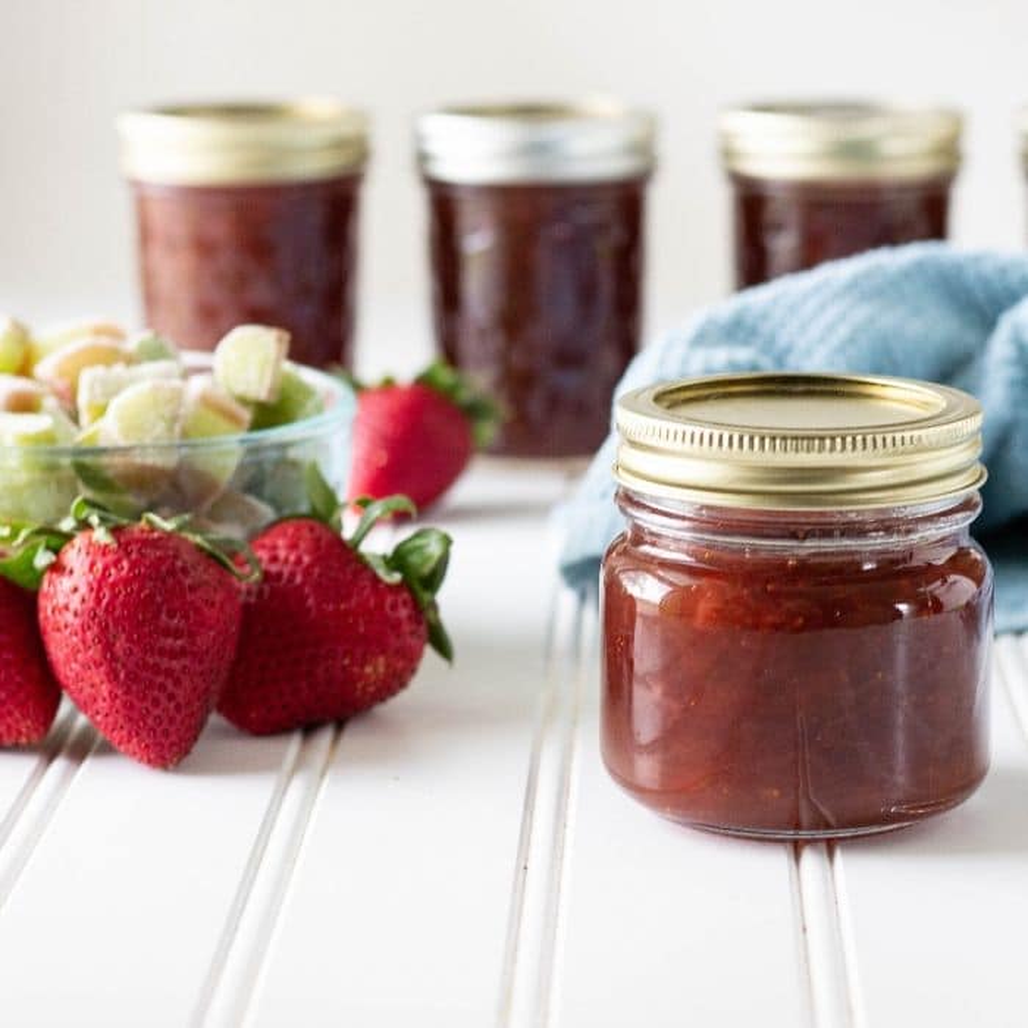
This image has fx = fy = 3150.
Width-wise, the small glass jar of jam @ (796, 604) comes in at 72 millimetres.
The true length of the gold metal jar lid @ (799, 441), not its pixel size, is 67 millimetres.
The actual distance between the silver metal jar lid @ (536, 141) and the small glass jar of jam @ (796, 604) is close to 353 millimetres.
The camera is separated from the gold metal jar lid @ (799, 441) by 576 millimetres.
